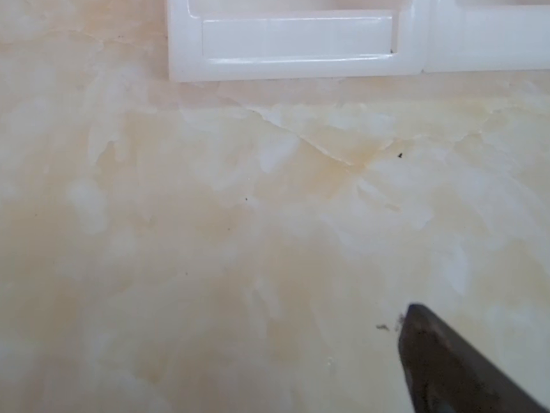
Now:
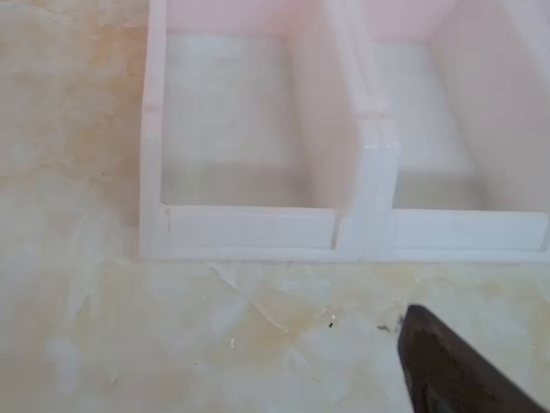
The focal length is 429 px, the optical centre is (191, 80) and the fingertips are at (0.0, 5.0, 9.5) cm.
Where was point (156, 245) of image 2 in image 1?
[189, 62]
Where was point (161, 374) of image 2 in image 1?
[206, 210]
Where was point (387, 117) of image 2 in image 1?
out of view
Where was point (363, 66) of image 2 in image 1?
out of view
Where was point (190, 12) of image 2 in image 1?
out of view
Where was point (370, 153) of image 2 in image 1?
out of view
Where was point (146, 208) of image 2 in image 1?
[175, 15]
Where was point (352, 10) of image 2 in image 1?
out of view
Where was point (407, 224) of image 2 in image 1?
[476, 25]
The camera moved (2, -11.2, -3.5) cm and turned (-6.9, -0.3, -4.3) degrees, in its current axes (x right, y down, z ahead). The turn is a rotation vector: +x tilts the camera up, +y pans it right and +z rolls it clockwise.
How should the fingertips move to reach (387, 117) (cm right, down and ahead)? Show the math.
Match in image 1: out of view, so can't triangulate
Depth by eye ~ 22.2 cm
Right of the camera = (x - centre x) * depth / focal length = (387 - 191) * 22.2 / 429 = 10.1 cm
Down from the camera = (y - centre y) * depth / focal length = (117 - 80) * 22.2 / 429 = 1.9 cm
From the fingertips = (right, down, depth) - fingertips = (10.1, 1.9, 22.2) - (0.0, 5.0, 9.5) = (10.1, -3.1, 12.7) cm
Between the fingers? no
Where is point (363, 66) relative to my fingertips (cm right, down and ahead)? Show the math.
Match in image 1: out of view, so can't triangulate
Depth by eye ~ 23.9 cm
Right of the camera = (x - centre x) * depth / focal length = (363 - 191) * 23.9 / 429 = 9.6 cm
Down from the camera = (y - centre y) * depth / focal length = (66 - 80) * 23.9 / 429 = -0.8 cm
From the fingertips = (right, down, depth) - fingertips = (9.6, -0.8, 23.9) - (0.0, 5.0, 9.5) = (9.6, -5.8, 14.4) cm
Between the fingers? no
